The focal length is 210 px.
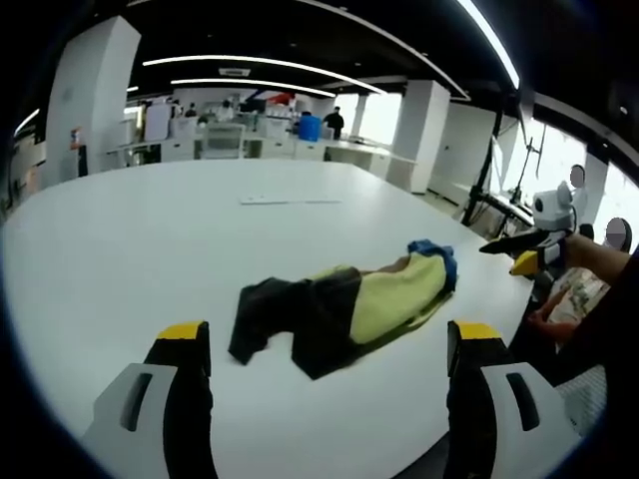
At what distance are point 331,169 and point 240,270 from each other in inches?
33.40

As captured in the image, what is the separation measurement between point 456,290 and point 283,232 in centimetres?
35.3

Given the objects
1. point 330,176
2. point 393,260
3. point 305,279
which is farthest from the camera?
point 330,176

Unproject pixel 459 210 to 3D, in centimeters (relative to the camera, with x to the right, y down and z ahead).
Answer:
(148.1, -29.3, 205.6)

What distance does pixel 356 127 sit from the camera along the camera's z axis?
554.4 centimetres

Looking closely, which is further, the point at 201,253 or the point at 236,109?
the point at 236,109

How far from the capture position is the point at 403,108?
12.073 ft

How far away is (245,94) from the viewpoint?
497.6cm

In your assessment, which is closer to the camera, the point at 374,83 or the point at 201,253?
the point at 201,253

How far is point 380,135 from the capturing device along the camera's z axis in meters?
4.949

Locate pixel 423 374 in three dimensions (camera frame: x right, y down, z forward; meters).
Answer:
(0.109, 0.158, 0.186)

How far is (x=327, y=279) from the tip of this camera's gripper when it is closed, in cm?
12.7

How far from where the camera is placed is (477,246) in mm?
534

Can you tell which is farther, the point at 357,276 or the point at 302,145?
the point at 302,145

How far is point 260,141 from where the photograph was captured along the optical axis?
2148 mm

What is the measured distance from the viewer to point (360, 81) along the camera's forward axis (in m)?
4.439

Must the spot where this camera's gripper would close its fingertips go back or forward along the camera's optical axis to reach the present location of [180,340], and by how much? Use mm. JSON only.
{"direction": "back", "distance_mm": 55}

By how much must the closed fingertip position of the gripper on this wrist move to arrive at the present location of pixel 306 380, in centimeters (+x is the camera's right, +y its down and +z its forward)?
(-1.9, 9.0, 4.6)

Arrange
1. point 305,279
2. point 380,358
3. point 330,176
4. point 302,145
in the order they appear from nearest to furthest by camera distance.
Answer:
point 380,358, point 305,279, point 330,176, point 302,145

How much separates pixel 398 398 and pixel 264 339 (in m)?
0.157

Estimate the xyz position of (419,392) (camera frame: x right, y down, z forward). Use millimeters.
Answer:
(98, 167, 165)

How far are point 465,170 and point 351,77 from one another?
3.720m

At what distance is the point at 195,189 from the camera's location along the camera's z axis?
532 mm

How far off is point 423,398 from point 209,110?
686.2 centimetres

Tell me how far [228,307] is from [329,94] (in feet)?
23.184

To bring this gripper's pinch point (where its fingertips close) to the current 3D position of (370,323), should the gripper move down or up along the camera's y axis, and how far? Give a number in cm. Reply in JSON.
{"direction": "down", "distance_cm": 4.8}

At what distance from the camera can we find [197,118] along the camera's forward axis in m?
1.747
